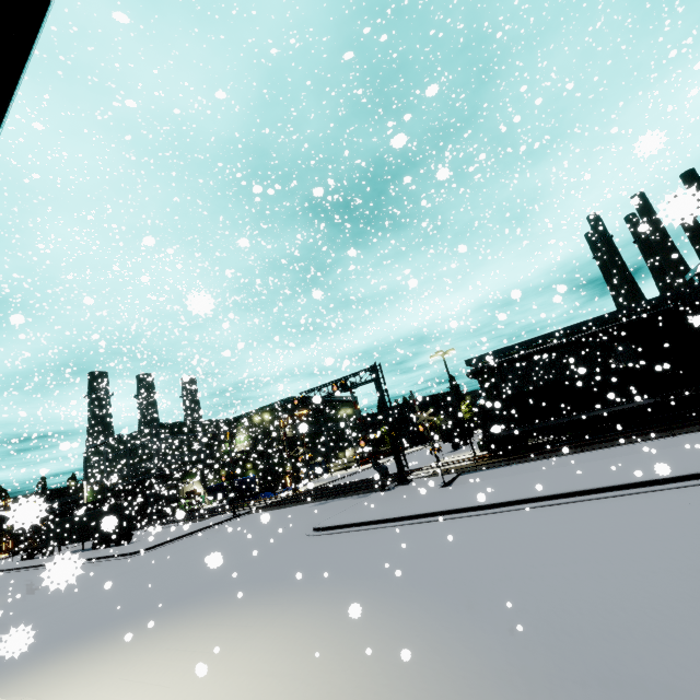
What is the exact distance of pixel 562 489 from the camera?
42.0 feet

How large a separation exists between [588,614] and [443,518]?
8.27 m

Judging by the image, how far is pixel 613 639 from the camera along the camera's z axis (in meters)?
5.04

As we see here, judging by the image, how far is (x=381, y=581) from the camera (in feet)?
30.3

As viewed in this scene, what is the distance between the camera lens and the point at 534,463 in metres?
21.0

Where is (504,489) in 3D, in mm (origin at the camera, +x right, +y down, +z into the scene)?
(6716, 6051, 15188)

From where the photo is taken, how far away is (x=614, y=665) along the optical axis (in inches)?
179

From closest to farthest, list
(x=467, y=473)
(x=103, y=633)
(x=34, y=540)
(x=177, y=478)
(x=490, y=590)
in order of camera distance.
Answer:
(x=490, y=590), (x=103, y=633), (x=467, y=473), (x=177, y=478), (x=34, y=540)

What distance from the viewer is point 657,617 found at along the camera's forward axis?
207 inches

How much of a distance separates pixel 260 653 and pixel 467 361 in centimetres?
4256

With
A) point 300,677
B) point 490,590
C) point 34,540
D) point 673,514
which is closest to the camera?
point 300,677

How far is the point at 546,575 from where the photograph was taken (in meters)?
7.35

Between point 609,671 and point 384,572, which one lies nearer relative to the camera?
point 609,671

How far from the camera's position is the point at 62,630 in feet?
38.9

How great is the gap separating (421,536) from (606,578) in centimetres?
649

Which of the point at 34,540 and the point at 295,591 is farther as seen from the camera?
the point at 34,540

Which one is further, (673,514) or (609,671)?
(673,514)

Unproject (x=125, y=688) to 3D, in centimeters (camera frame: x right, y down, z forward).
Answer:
(-455, 685, 708)

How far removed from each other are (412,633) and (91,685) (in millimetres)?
7127

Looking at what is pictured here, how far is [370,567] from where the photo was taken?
1052cm

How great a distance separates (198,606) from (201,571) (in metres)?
5.05

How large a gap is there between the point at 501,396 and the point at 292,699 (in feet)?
143

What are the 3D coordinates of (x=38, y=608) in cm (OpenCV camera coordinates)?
(-1418, 1178, 1595)
